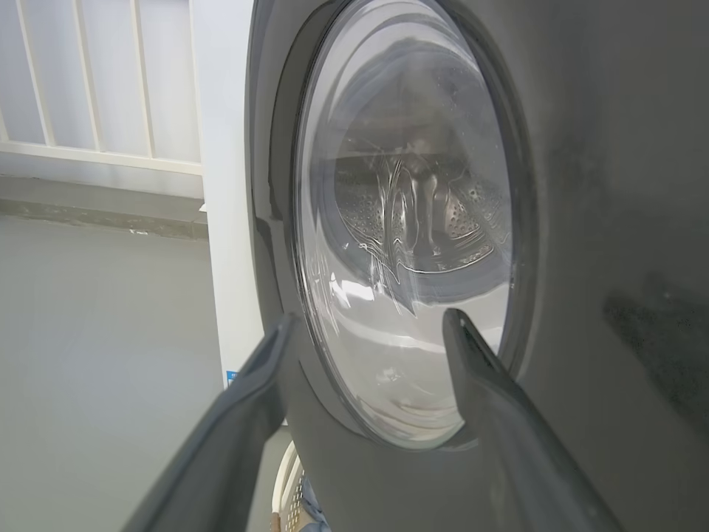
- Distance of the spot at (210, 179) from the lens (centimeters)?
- 44.0 centimeters or so.
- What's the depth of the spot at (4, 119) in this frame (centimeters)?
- That's 120.7 centimeters.
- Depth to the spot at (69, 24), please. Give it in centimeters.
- Approximately 104.5 centimeters.
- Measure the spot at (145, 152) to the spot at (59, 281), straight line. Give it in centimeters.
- They're about 47.5 centimeters apart.
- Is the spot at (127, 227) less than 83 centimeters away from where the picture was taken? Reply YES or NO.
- NO
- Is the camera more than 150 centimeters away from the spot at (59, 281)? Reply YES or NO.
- NO
